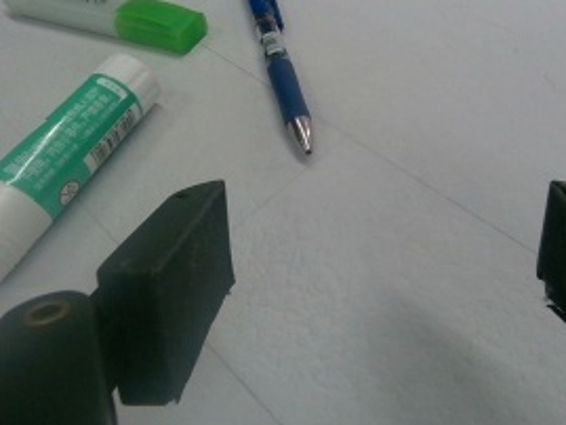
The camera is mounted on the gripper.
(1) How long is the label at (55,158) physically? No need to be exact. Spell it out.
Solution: five centimetres
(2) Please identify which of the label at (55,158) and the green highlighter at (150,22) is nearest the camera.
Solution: the label
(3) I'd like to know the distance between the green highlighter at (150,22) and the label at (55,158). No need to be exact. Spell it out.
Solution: ten centimetres
